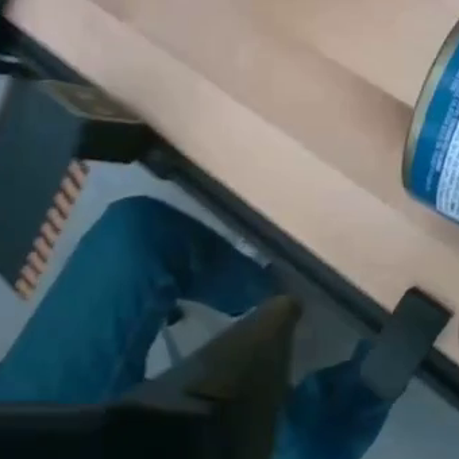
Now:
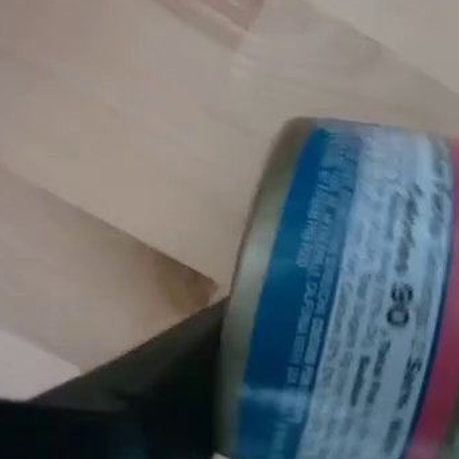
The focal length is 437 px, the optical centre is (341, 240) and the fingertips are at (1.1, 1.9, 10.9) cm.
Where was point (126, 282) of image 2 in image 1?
[375, 121]
